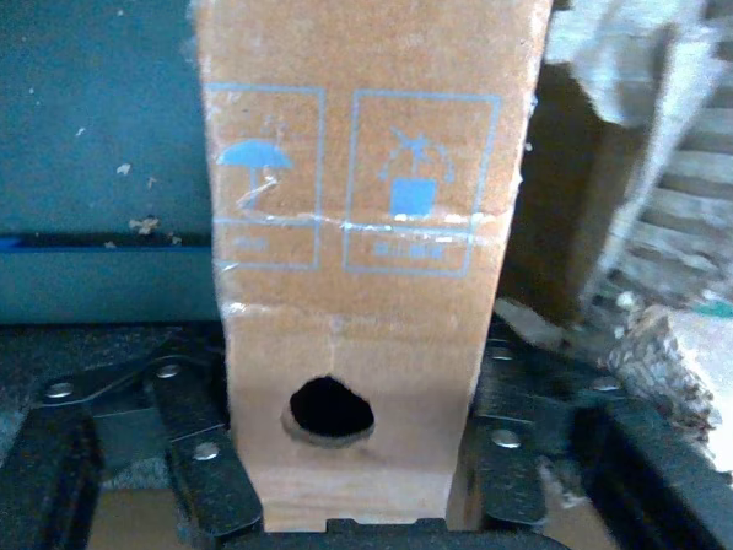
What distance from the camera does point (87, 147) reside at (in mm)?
227

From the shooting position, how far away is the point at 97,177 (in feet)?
0.761

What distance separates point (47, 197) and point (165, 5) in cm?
9.9

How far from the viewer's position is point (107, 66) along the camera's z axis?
0.711 feet

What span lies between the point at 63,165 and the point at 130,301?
0.225ft

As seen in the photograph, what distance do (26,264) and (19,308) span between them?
0.023 m

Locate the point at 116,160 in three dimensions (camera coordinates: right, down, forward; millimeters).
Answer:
(-112, -51, 231)

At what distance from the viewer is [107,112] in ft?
0.731

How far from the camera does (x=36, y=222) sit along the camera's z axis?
0.234m

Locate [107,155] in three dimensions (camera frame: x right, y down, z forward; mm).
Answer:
(-115, -53, 229)

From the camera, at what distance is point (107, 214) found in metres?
0.238

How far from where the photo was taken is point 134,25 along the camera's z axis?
0.213 m

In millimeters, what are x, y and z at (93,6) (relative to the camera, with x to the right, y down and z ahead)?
(-110, -109, 208)

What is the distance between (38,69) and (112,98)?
0.031 metres

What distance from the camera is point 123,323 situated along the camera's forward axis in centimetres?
25.1

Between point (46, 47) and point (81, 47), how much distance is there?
14mm

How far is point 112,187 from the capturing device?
0.234m
